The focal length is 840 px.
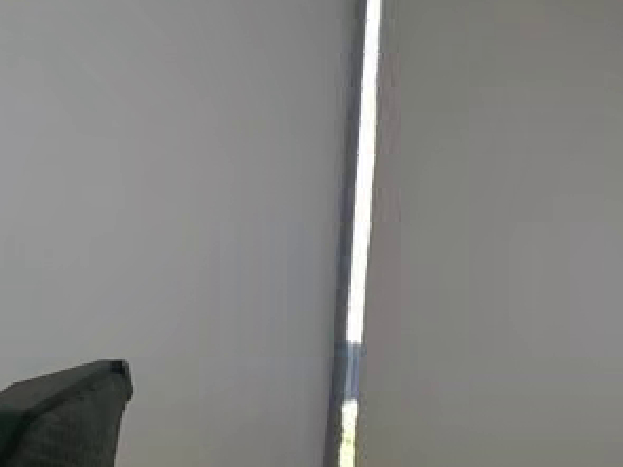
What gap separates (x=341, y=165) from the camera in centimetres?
70.5

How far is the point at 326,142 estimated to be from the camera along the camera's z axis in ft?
2.299

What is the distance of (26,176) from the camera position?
0.560 m

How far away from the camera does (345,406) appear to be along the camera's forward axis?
0.679m

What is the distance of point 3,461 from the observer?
7.0cm
